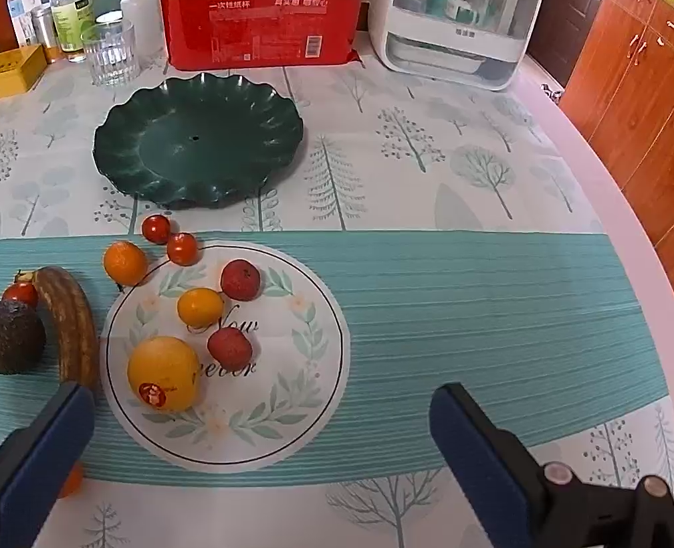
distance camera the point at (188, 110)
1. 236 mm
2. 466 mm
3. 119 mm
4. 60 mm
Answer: 2
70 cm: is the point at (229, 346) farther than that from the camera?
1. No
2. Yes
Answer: 1
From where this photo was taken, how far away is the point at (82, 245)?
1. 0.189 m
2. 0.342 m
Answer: 2
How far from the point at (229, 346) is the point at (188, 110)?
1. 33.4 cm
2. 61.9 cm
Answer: 1
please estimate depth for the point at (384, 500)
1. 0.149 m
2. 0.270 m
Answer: 2
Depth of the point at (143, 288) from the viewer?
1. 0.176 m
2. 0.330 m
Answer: 2
